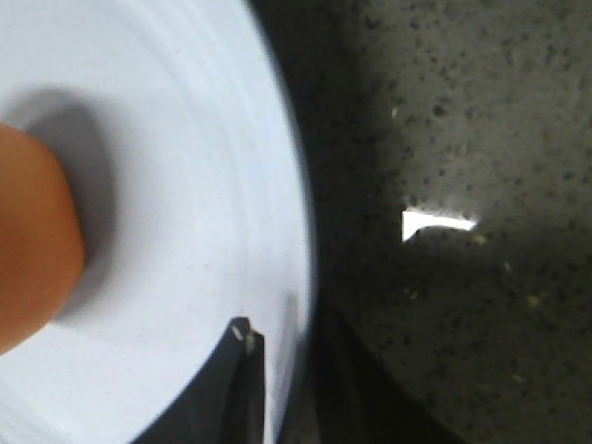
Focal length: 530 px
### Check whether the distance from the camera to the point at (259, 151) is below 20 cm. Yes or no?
yes

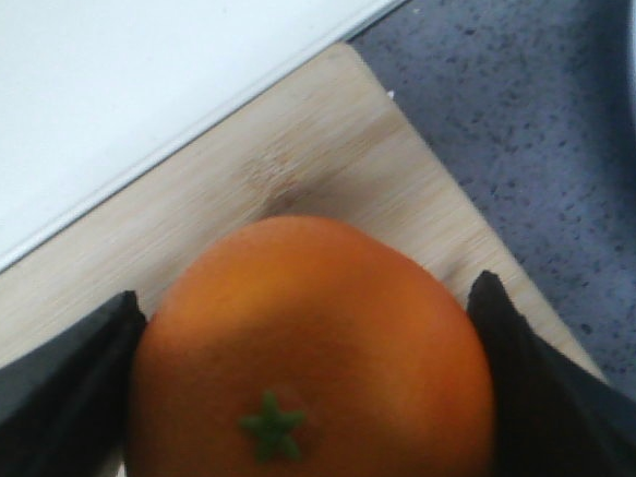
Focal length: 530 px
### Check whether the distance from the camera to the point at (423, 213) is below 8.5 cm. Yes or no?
no

